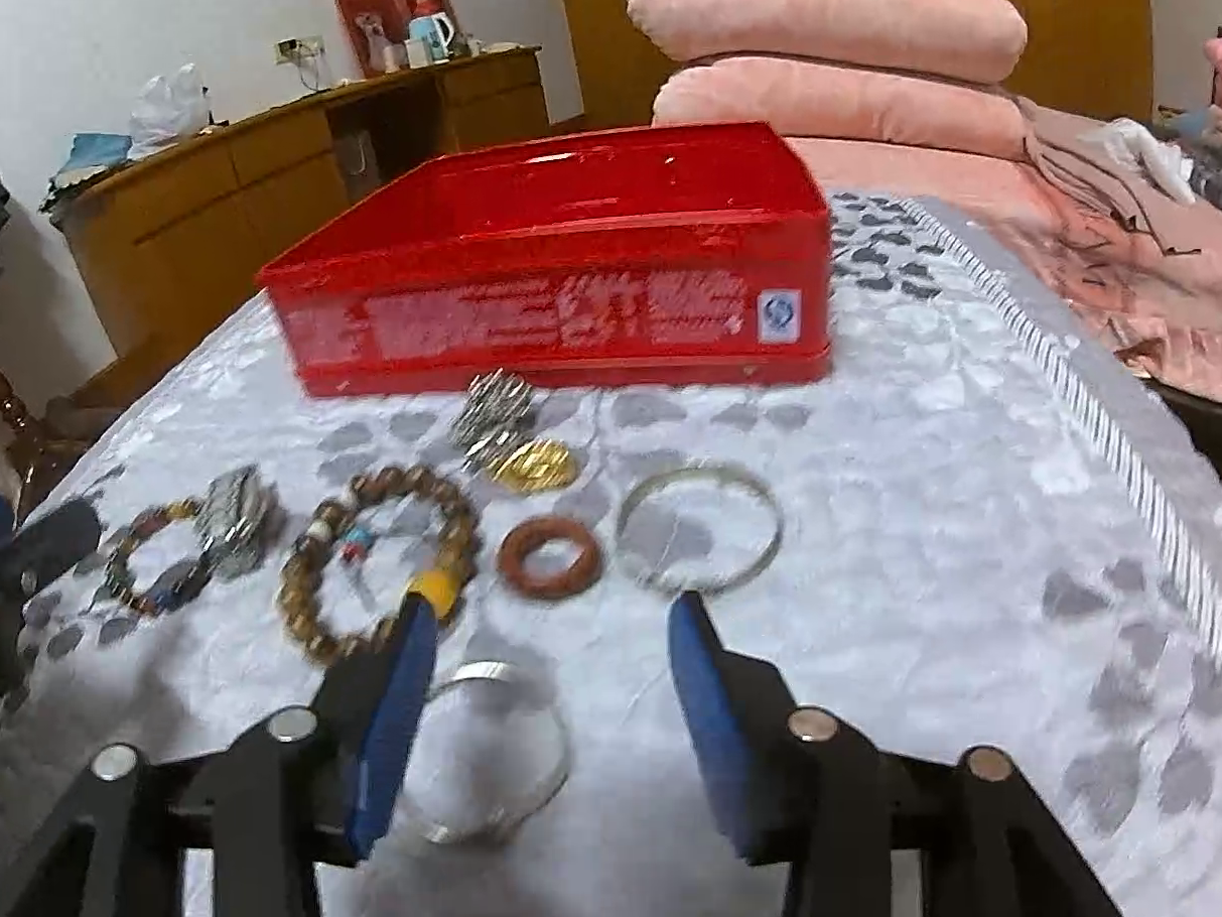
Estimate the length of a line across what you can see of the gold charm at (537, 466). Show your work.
Physical span ≈ 2.9 cm
Edge pixels: (494, 475), (577, 458)
Span in pixels = sqrt((577 - 494)^2 + (475 - 458)^2) = 85 px
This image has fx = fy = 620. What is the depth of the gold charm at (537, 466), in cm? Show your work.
Depth = focal length * physical span / span in pixels = 620 * 2.9 / 85 = 21.2 cm
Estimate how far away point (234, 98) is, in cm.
171.6
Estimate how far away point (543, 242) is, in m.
0.21
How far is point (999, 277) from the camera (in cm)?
27.3
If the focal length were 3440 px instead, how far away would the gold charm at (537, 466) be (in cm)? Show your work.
Depth = focal length * physical span / span in pixels = 3440 * 2.9 / 85 = 117.4 cm
